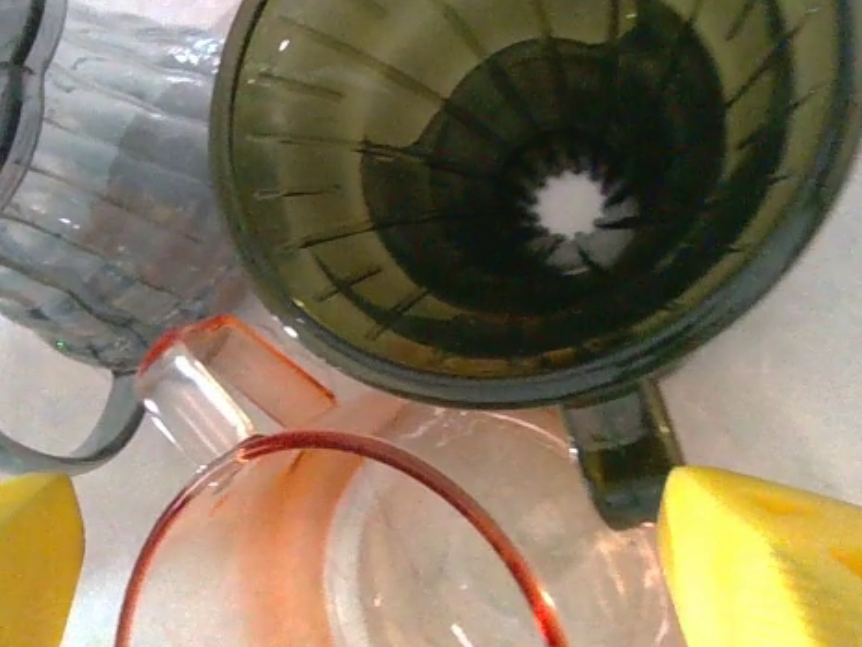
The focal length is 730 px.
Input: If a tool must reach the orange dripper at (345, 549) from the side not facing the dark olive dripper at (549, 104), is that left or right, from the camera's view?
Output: left
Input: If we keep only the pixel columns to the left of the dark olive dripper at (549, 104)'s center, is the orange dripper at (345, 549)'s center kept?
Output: yes
